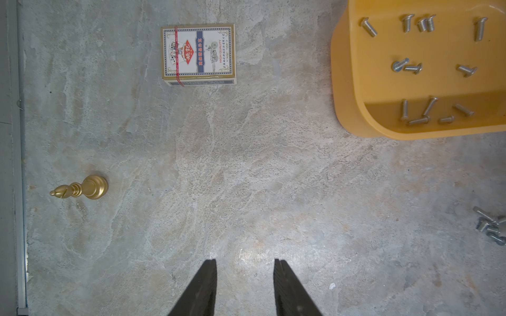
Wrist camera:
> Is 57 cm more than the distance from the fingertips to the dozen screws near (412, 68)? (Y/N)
Y
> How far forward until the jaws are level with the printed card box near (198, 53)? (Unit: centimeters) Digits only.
17.8
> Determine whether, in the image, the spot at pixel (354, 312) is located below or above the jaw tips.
below
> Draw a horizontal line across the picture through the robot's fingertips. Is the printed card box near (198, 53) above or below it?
above
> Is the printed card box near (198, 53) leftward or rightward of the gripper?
left
